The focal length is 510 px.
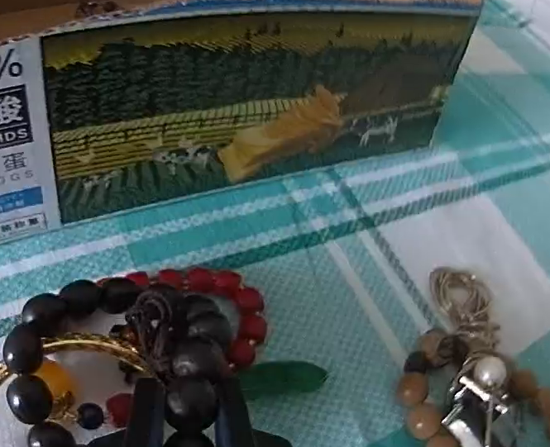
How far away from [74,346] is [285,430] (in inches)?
2.61

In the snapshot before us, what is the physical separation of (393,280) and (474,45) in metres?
0.288

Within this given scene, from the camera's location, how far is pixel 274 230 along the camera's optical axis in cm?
19.6

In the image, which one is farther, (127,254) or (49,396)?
(127,254)

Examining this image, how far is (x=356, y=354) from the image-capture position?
16.7cm

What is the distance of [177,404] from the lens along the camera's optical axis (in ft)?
0.352

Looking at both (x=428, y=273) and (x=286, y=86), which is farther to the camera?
(x=428, y=273)

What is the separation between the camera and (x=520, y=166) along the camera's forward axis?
0.276m

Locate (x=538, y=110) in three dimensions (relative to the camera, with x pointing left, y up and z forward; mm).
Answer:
(-197, 85, 337)

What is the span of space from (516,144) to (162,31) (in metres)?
0.240

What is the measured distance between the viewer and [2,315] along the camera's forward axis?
14.5cm

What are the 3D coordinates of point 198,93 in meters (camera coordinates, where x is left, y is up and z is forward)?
(0.024, 0.042, 0.160)

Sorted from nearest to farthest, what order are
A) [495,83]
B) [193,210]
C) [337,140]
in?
[193,210] < [337,140] < [495,83]

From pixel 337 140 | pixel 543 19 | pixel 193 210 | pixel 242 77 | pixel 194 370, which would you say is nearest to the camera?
pixel 194 370

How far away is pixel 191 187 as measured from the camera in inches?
7.62

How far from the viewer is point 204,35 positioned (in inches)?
5.66

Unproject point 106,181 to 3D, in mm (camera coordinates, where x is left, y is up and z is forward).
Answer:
(58, 15, 169)

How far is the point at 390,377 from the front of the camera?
164 mm

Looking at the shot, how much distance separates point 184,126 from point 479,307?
0.427 ft

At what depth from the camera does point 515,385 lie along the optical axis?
0.161m

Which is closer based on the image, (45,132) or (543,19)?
(45,132)

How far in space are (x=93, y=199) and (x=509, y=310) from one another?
0.560ft

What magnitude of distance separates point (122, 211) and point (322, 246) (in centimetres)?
7.7
